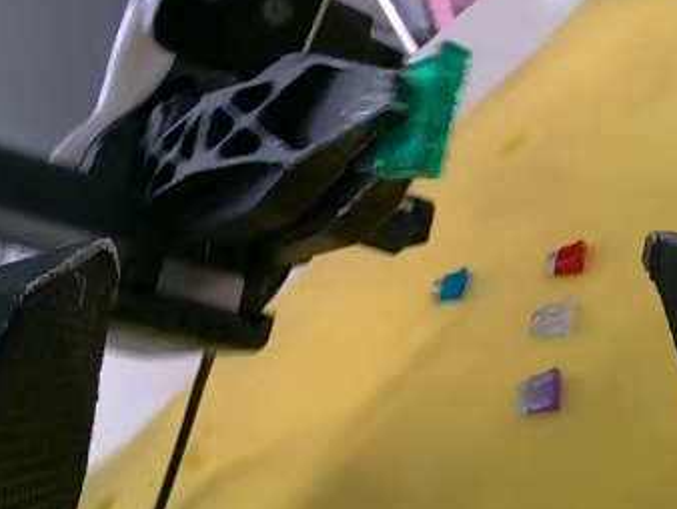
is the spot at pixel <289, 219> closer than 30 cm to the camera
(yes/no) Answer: Yes
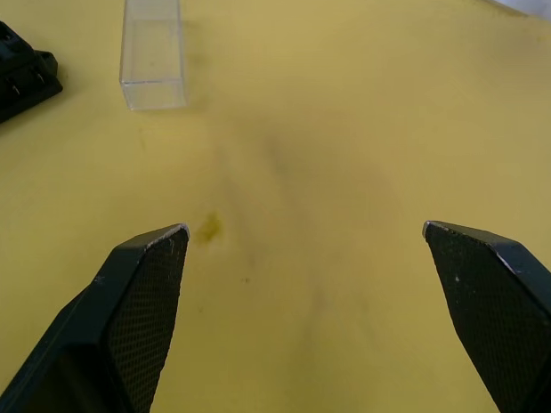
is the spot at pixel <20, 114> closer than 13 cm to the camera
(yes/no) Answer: No
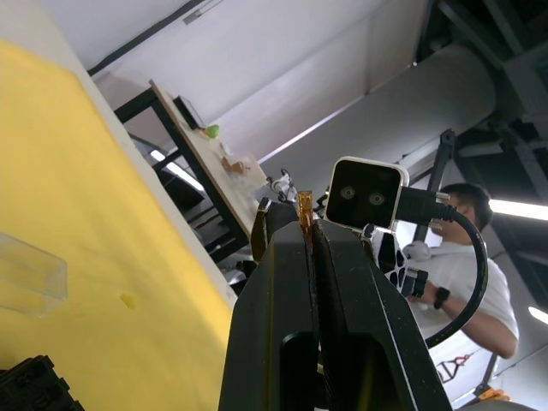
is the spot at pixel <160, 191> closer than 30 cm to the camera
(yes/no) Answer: No
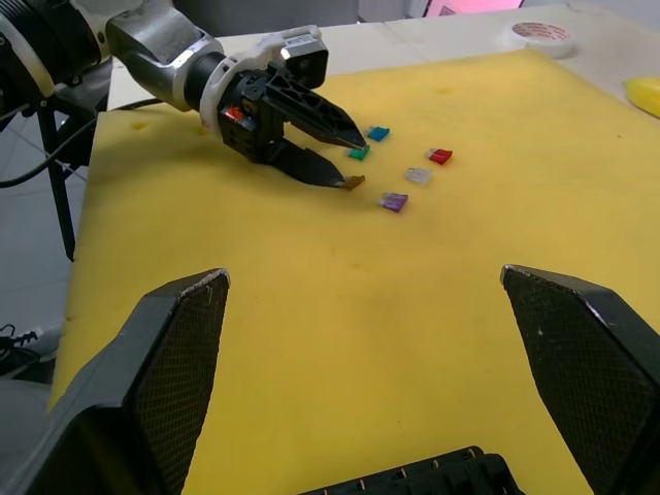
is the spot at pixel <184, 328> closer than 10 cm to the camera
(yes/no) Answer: Yes
